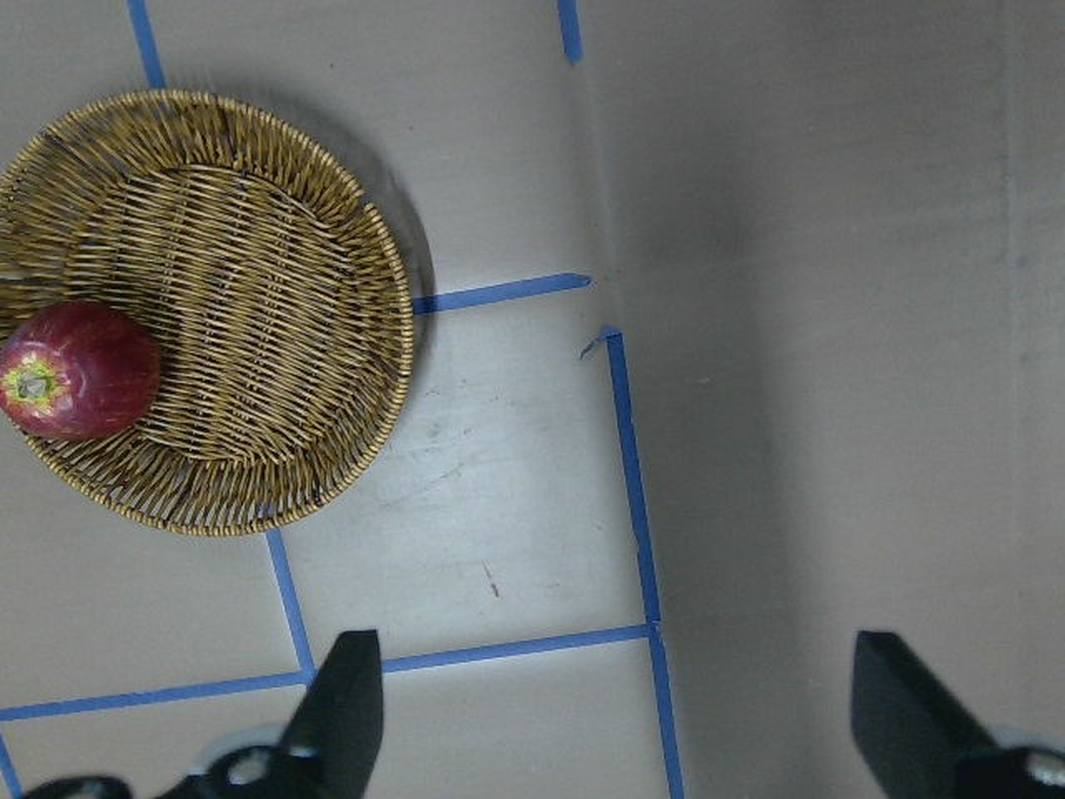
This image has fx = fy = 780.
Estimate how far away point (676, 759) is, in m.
0.556
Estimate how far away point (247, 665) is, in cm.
54.2
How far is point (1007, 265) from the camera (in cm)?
46.2
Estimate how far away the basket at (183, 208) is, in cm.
45.3
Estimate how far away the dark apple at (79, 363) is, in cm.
44.1
